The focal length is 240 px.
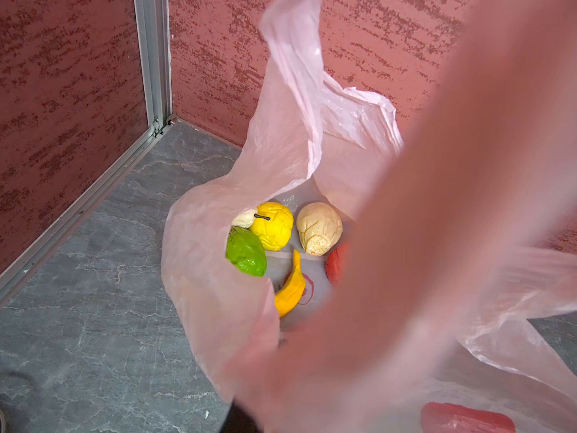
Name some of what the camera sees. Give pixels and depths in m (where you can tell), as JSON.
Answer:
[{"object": "banana", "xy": [291, 289], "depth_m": 0.342}, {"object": "red apple", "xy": [336, 262]}]

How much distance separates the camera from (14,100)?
0.22 metres

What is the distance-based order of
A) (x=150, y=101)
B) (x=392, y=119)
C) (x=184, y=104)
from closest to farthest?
(x=392, y=119) < (x=150, y=101) < (x=184, y=104)

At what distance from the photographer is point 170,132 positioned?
42.5 centimetres

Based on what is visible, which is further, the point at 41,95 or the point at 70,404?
the point at 41,95

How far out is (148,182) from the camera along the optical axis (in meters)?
0.36

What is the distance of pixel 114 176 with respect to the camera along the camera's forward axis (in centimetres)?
39.7

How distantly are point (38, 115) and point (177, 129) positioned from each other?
8.02 inches

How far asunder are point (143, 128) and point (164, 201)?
7.83 inches

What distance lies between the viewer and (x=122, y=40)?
12.83 inches

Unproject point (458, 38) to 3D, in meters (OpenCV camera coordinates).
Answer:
(0.201, -0.198, 0.303)

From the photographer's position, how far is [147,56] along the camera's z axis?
0.37 meters

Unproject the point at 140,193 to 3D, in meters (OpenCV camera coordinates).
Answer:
(-0.222, -0.031, 0.347)

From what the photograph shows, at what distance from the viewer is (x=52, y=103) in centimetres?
26.1

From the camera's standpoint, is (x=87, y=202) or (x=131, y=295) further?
(x=87, y=202)

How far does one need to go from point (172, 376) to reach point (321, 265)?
24.9 cm

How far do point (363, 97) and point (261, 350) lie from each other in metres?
0.18

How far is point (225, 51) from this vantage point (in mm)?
372
